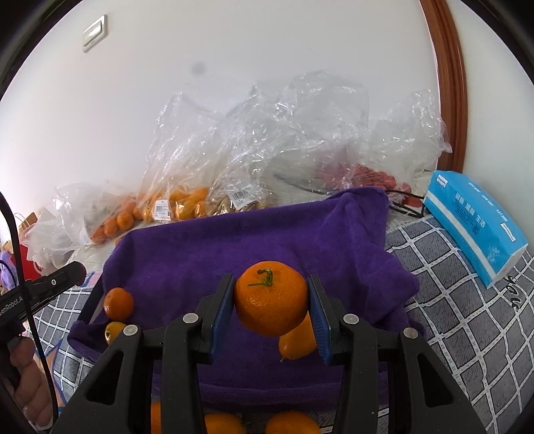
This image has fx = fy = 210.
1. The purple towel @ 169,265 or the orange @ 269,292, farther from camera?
The purple towel
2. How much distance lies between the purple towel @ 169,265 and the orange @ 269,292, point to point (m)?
0.199 metres
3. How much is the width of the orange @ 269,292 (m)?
0.037 metres
